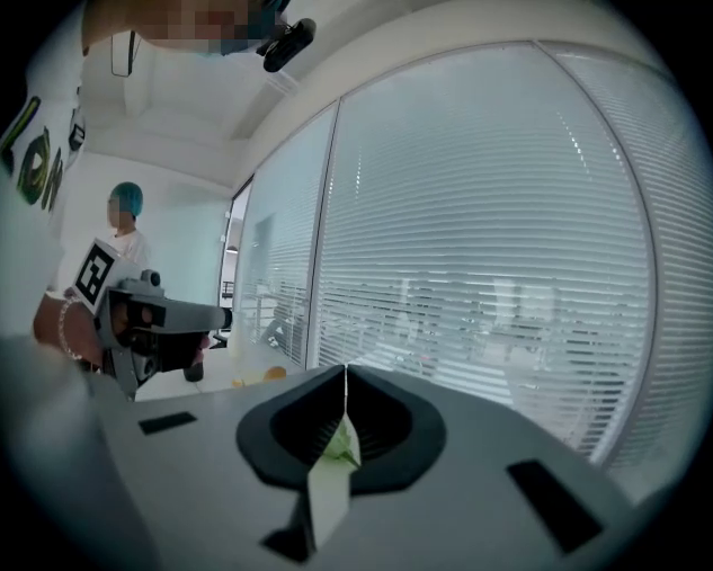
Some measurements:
how far between the surface at (329,135) and the surface at (241,233)
A. 0.342 m
B. 0.636 m
C. 1.183 m
D. 0.184 m

C

How far back from the lens is the surface at (446,322)?
A. 0.252 m
B. 0.410 m

B

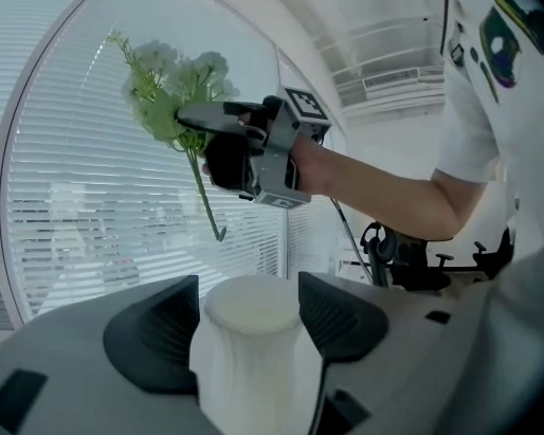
how far between the surface at (370,145) and the surface at (320,136)
A. 3.346 m
B. 1.564 m
C. 4.895 m
D. 2.288 m

A

How far back from the lens is the surface at (119,176)?
A. 0.300 m
B. 0.168 m

A

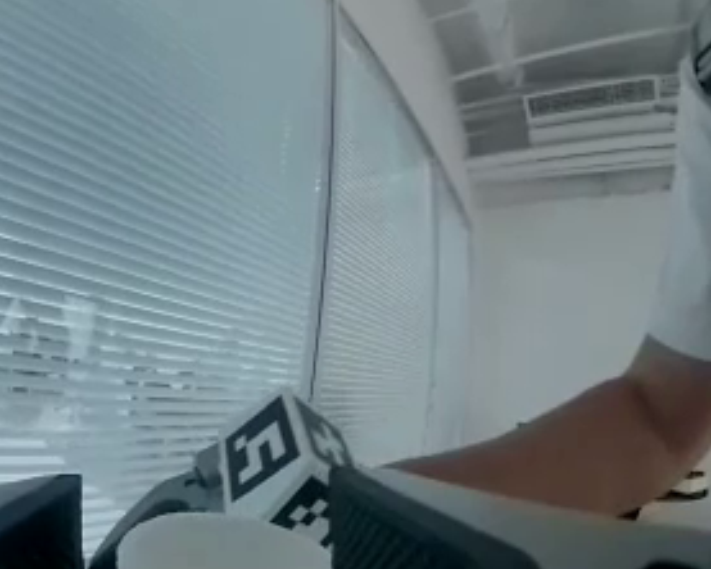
how far between the surface at (440,424) and the surface at (265,47)
A. 2.005 m
B. 2.949 m

A

How far back from the lens is the surface at (447,208)?
A. 1.734 m
B. 4.899 m
C. 3.465 m
D. 2.451 m

D

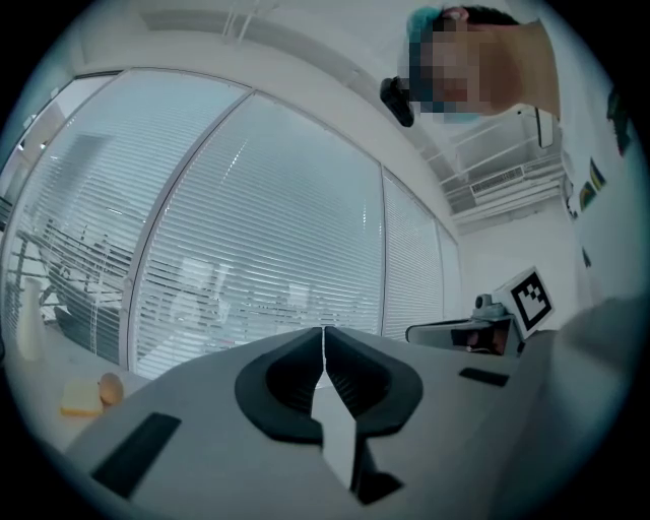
how far between the surface at (372,212) and the surface at (229,226)
A. 3.036 m
B. 1.581 m
C. 0.429 m
D. 0.824 m

D

How far back from the lens is the surface at (335,295)?
A. 0.343 m
B. 0.697 m
C. 2.886 m
D. 1.418 m

B

